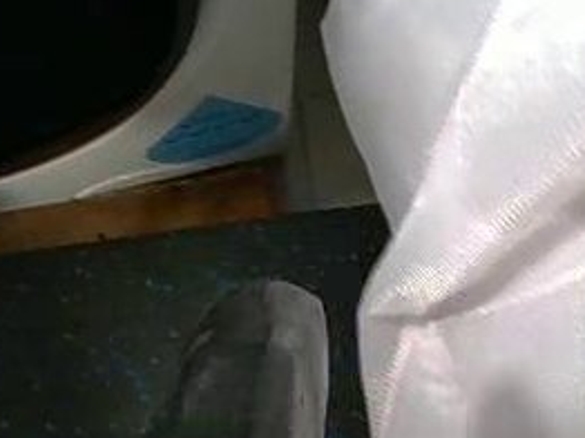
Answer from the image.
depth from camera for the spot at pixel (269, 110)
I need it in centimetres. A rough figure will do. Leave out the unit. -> 67
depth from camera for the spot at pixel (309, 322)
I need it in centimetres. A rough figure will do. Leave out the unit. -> 9
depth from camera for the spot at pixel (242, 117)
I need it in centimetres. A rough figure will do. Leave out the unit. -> 67
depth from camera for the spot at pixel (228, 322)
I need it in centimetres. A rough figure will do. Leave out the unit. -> 8
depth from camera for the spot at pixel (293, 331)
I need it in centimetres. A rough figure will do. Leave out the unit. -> 8
